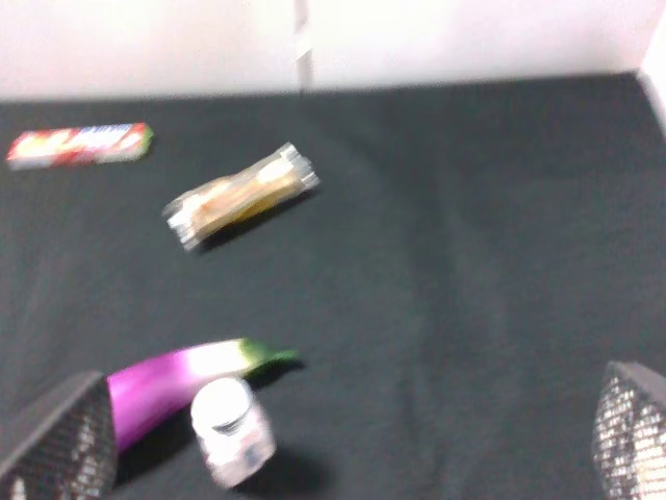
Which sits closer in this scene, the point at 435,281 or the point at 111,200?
the point at 435,281

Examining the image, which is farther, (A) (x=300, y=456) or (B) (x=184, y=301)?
(B) (x=184, y=301)

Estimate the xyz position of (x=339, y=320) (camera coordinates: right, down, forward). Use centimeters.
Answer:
(0.4, 5.5, 50.4)

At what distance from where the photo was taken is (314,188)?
0.60m

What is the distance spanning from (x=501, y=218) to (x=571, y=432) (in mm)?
201

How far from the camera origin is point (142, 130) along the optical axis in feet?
2.14

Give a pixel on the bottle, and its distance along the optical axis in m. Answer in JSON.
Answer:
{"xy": [232, 431], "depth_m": 0.372}

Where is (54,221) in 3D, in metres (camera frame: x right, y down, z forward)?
(-0.257, -0.028, 0.586)

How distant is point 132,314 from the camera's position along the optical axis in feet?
1.70

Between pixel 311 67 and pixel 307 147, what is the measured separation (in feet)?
0.34

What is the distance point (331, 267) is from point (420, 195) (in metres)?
0.12

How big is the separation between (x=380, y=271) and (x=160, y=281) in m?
0.19

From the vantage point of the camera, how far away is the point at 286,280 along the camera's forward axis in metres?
0.53

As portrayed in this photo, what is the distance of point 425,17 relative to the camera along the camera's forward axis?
644 millimetres

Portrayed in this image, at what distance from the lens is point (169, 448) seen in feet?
1.46

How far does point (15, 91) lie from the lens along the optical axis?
699mm

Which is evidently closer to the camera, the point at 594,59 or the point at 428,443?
the point at 428,443

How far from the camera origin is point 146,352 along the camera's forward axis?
49.4 cm
